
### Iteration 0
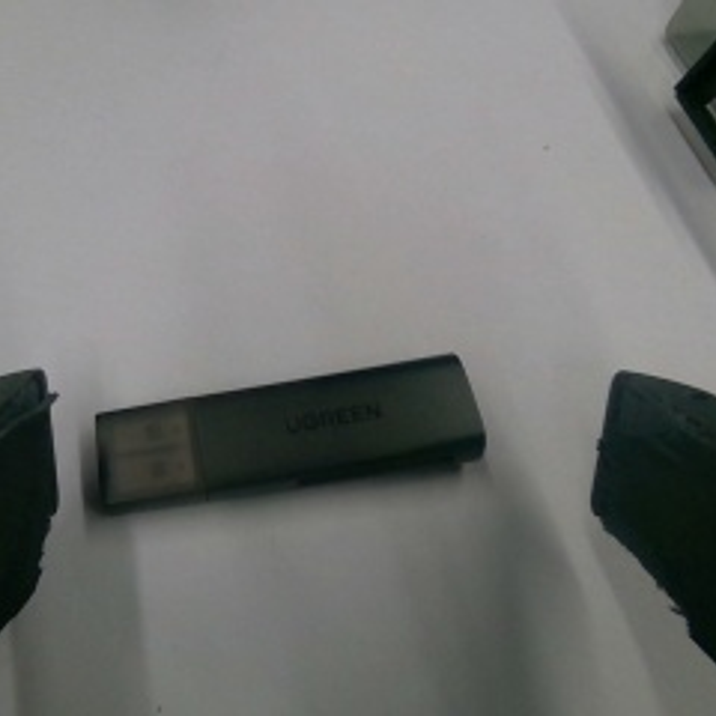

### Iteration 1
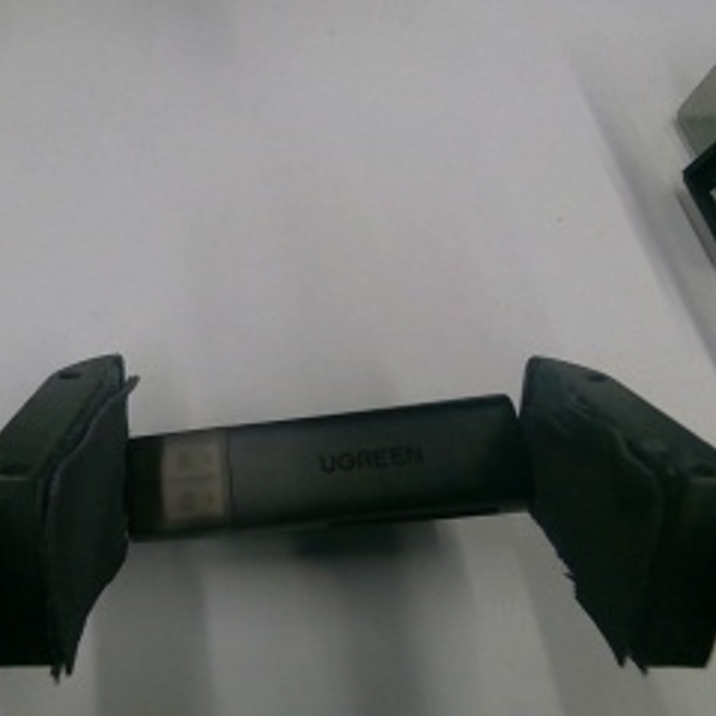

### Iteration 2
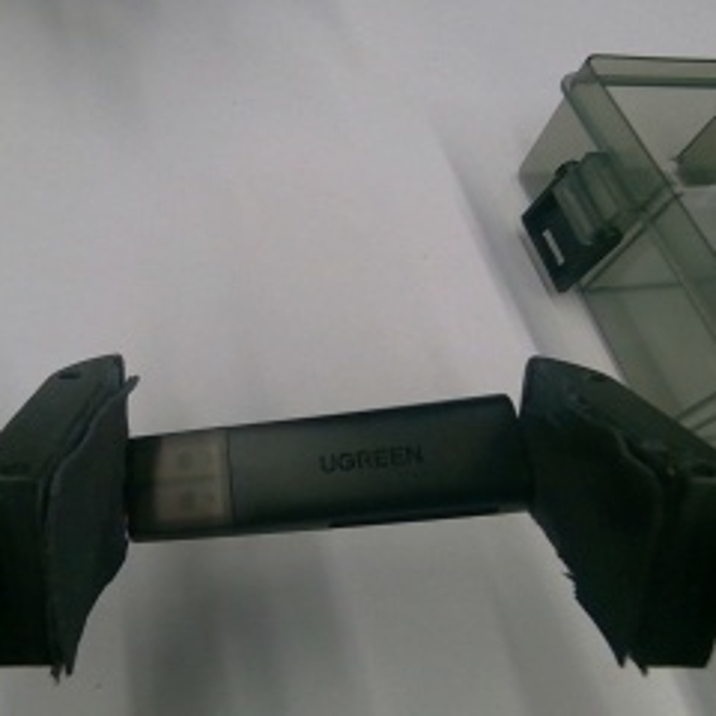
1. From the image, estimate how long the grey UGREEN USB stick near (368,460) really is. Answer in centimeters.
5.2 cm
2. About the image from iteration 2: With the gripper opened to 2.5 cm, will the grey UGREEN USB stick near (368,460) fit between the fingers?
yes
